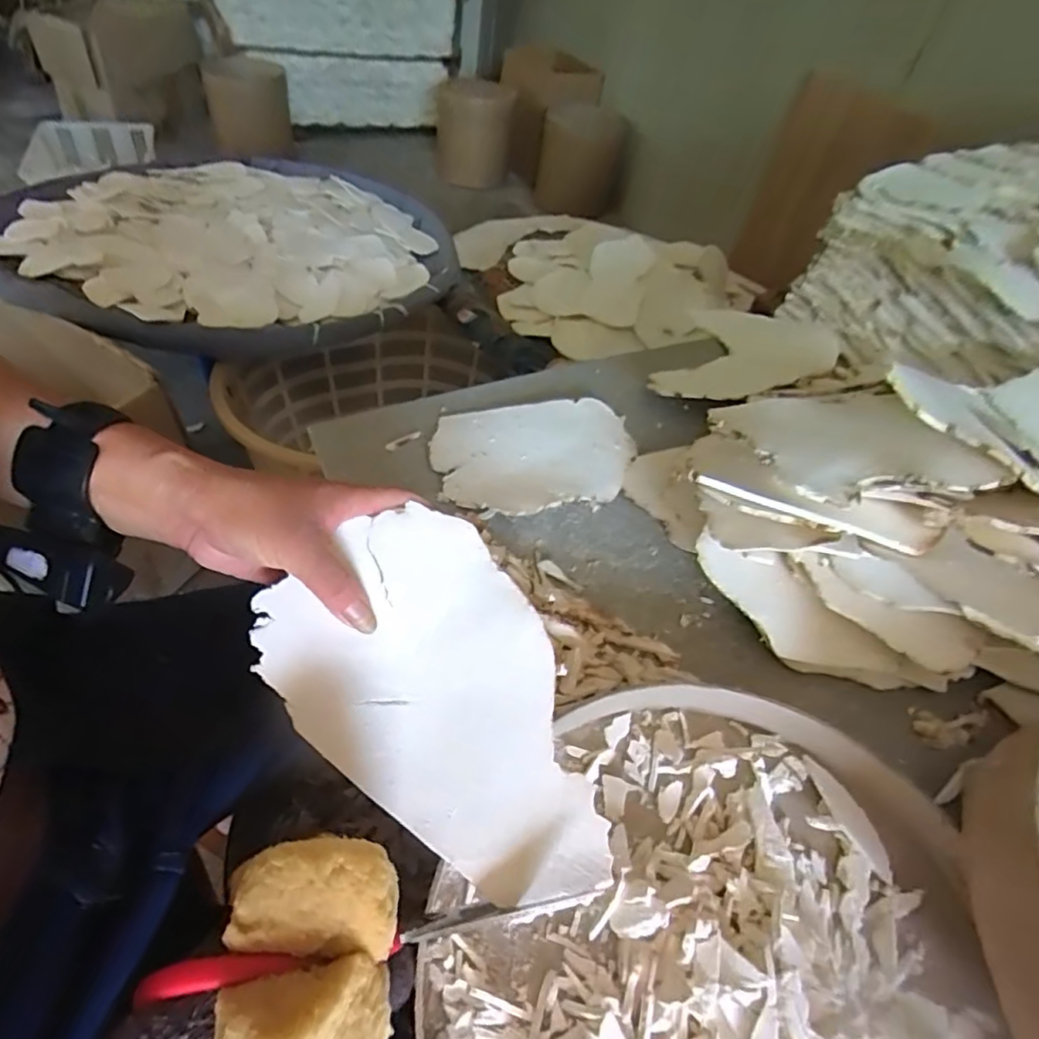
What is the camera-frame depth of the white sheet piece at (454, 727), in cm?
30.8
